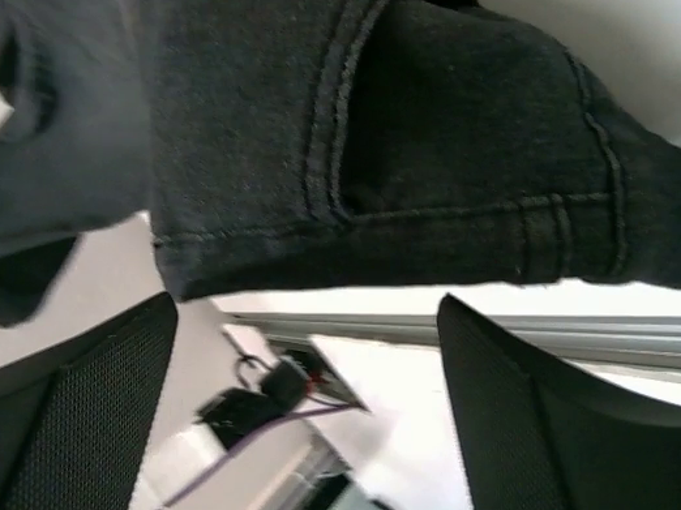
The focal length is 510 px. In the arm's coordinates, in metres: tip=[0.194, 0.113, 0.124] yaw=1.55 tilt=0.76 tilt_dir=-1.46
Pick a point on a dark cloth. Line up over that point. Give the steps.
Dark cloth: at (320, 118)
Where the gripper would land: (516, 105)
Error right in the image ≈ -0.007 m
Error up in the image ≈ 0.056 m (measured in the arm's xy plane; from this camera angle, the point appears below the landing spot)
Image right, in the arm's axes = (cos(yaw), sin(yaw)) = (cos(1.55), sin(1.55)) = (0.021, 1.000)
Image up, in the arm's axes = (-sin(yaw), cos(yaw)) = (-1.000, 0.021)
Move = error right × image right + error up × image up = -0.007 × (0.021, 1.000) + 0.056 × (-1.000, 0.021) = (-0.056, -0.006) m
New position = tip + move = (0.194, 0.113) + (-0.056, -0.006) = (0.138, 0.107) m
Length of the move = √((-0.056)² + (-0.006)²) = 0.056 m
Lined up before the move (within 0.02 m)? 0.056 ≥ 0.02, so no
